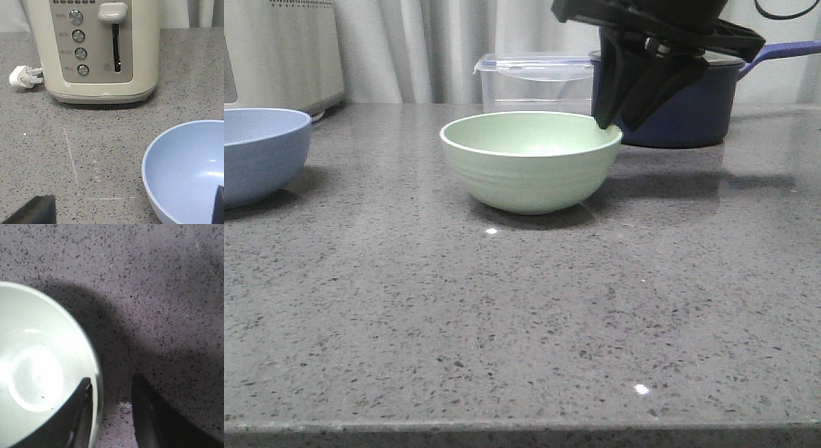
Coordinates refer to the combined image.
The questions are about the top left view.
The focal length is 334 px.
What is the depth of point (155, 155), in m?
0.303
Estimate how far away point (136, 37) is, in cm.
36.5
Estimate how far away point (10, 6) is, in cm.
58.9
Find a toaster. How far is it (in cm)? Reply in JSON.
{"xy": [92, 43], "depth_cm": 36.6}
